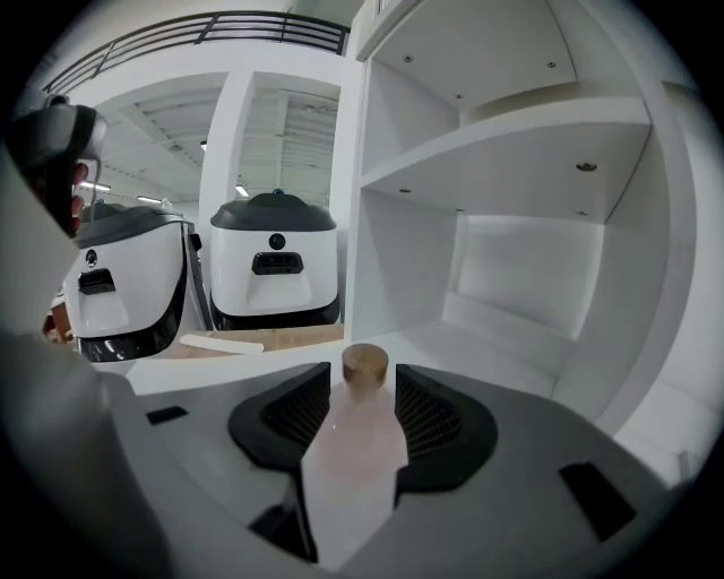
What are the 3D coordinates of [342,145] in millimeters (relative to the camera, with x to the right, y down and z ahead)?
(-146, -1061, 1081)

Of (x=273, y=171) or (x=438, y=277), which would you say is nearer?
(x=438, y=277)

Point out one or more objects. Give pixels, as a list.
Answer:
- small container [360, 444]

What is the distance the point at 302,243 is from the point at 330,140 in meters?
2.97

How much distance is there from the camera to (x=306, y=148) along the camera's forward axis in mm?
2591

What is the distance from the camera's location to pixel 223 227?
45.0cm

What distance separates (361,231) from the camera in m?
0.23

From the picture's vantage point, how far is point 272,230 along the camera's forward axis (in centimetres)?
50.8

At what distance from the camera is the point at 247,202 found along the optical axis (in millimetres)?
471

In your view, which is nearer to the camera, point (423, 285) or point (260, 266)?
point (423, 285)

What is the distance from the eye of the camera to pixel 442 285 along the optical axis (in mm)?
352

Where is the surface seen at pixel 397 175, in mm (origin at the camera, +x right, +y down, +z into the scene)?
(37, -113, 157)

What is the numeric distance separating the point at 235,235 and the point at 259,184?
4381mm

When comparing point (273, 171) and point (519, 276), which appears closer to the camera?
point (519, 276)

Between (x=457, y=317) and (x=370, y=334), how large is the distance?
8.17 inches

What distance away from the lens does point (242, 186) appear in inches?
142.36

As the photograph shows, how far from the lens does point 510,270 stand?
10.41 inches

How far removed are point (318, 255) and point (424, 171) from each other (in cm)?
53.3
